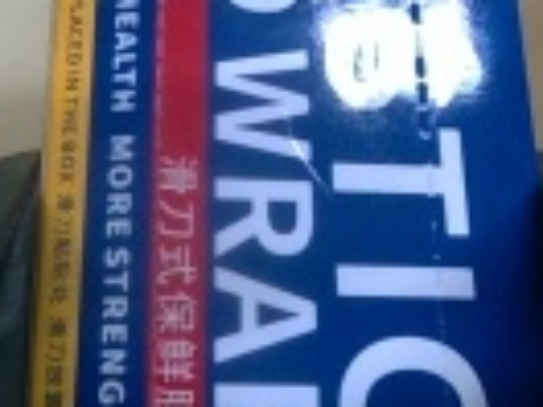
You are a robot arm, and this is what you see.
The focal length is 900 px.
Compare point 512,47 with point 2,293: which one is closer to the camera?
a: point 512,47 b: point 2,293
b
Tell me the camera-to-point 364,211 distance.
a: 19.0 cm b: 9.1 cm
b
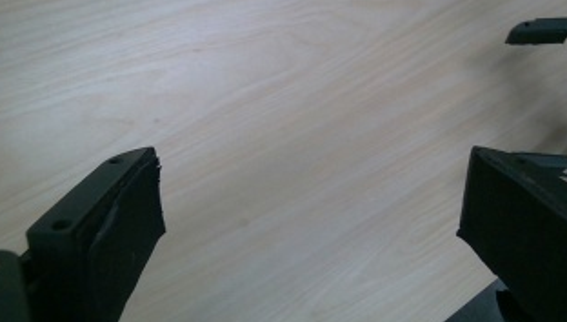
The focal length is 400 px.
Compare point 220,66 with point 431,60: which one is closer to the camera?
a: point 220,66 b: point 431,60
a
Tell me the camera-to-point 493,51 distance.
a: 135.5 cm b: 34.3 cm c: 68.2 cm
b
